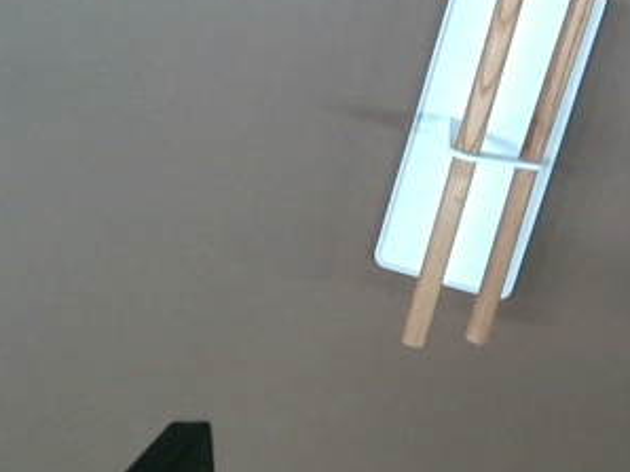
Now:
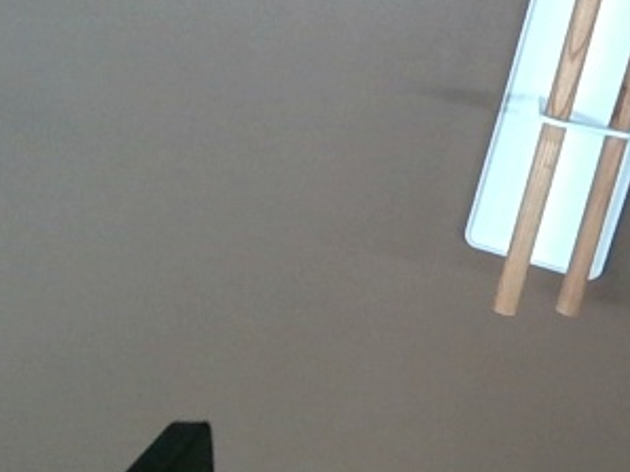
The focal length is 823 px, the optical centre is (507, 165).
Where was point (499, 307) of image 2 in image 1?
[408, 339]
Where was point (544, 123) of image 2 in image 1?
[454, 157]
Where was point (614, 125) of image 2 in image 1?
[524, 157]
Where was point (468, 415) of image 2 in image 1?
[377, 432]
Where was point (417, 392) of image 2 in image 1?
[326, 410]
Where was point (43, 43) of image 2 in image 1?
out of view
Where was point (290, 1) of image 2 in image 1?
[192, 13]
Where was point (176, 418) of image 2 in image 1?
[72, 441]
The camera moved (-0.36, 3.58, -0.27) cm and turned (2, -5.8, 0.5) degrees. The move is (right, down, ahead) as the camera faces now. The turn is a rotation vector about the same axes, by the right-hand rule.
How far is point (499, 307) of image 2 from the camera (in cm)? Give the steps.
Match in image 1: (408, 339)
Lens distortion: small
Corrected for the turn = (408, 339) rotated by (-2, 5.8, -0.5) degrees = (493, 368)
Shift in y = 368 - 307 = 61 px
Pixels from centre = 368 - 165 = 203 px
Depth = (focal length × move down - pixels from centre × move ahead) / shift = (823 × 3.58 - 203 × (-0.27)) / 61 = (2946.34 - (-54.81)) / 61 = 3001.15 / 61 = 49.2 cm
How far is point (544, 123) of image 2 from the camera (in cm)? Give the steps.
Match in image 1: (454, 157)
Lens distortion: small
Corrected for the turn = (454, 157) rotated by (-2, 5.8, -0.5) degrees = (537, 186)
Shift in y = 186 - 123 = 63 px
Pixels from centre = 186 - 165 = 21 px
Depth = (focal length × move down - pixels from centre × move ahead) / shift = (823 × 3.58 - 21 × (-0.27)) / 63 = (2946.34 - (-5.67)) / 63 = 2952.01 / 63 = 46.9 cm
